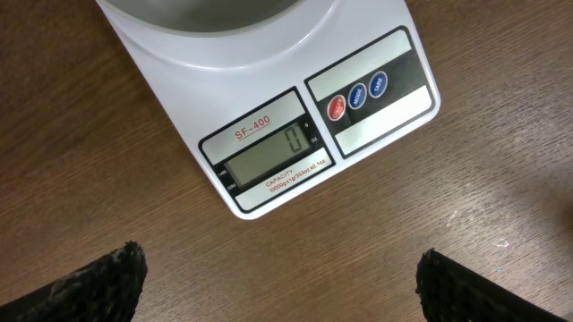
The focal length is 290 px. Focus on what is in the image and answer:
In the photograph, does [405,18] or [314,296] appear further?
[314,296]

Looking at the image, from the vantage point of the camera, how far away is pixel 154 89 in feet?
0.547

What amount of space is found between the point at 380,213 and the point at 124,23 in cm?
19.6

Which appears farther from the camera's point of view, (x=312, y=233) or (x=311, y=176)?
(x=312, y=233)

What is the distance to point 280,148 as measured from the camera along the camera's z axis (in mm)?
180

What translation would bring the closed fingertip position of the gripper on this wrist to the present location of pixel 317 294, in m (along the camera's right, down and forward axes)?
(0.024, 0.066, 0.122)

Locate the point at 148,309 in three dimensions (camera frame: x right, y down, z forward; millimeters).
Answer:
(-102, 108, 211)

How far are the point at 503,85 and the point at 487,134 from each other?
0.035 metres

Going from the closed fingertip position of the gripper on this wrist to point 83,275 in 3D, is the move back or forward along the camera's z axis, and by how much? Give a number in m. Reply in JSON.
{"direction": "back", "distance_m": 0.024}

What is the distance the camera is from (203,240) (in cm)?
20.6

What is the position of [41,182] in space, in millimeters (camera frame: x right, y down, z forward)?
(-165, 14, 193)

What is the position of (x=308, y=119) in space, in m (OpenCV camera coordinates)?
(0.013, -0.026, 0.177)

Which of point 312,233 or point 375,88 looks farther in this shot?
point 312,233

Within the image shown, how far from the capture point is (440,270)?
3.44 inches

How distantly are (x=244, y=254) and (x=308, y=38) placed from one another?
0.149 m

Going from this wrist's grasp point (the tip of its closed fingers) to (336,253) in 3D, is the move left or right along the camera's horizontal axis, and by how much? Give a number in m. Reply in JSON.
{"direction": "right", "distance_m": 0.037}

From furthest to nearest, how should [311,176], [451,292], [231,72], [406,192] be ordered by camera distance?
[406,192] → [311,176] → [231,72] → [451,292]

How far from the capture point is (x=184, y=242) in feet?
0.674

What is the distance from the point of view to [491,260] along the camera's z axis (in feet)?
0.729

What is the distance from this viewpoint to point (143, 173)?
0.196m

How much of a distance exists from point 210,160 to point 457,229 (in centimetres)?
18.6

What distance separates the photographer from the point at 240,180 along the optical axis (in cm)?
18.1

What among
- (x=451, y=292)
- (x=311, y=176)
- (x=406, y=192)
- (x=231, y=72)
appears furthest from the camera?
(x=406, y=192)

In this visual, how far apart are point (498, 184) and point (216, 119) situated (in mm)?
206

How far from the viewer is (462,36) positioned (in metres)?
0.194

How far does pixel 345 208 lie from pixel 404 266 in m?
0.066

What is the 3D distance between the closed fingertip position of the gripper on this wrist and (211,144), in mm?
101
